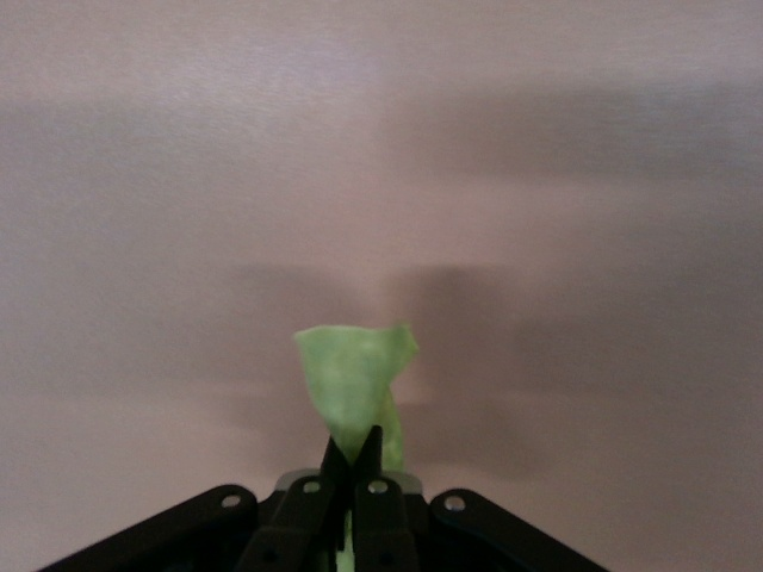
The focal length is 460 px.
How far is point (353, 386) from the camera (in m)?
0.14
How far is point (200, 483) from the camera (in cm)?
25.3
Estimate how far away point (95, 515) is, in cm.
27.2
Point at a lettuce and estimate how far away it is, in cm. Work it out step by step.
Pixel: (352, 375)
Edges: (355, 326), (357, 456)
Size in the image = sqrt((357 - 355)^2 + (456 - 326)^2) = 130 px
Physical size ≈ 4.0 cm
Depth = focal length * physical size / size in the image = 460 * 4.0 / 130 = 14.2 cm
